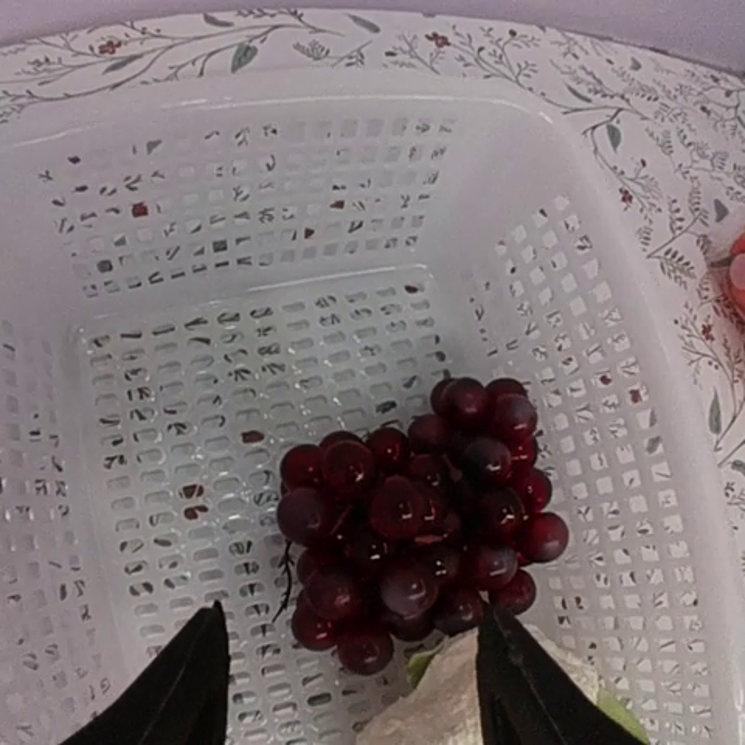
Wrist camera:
how far left right up down to get on the basket at pixel 159,286
(Unit: cm) Number only. Positive means left and down.
Answer: +9.0, -2.1
How far must the jaws travel forward to reach the level of the basket at pixel 159,286? (Unit: cm) Number only.
Answer: 16.2
